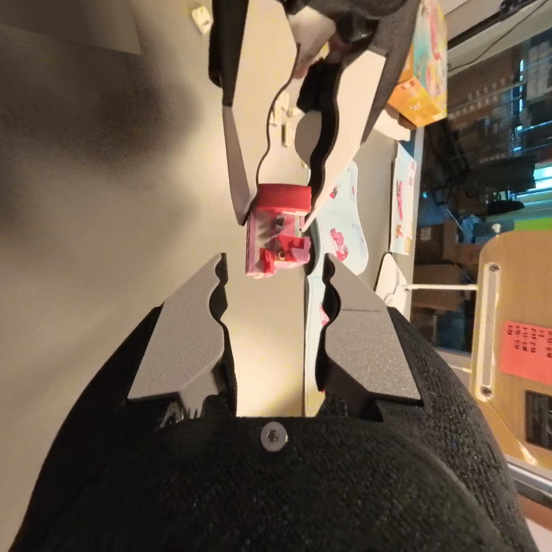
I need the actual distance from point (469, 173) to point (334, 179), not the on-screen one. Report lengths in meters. About 4.309 m, straight-line.
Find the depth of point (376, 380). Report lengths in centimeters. That's 6.5 cm.
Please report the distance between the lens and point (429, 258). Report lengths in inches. Approximately 106.7 in.
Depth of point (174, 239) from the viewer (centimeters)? Its depth is about 19.0 cm.
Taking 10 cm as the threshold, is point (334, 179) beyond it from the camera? yes
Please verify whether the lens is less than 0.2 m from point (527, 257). no
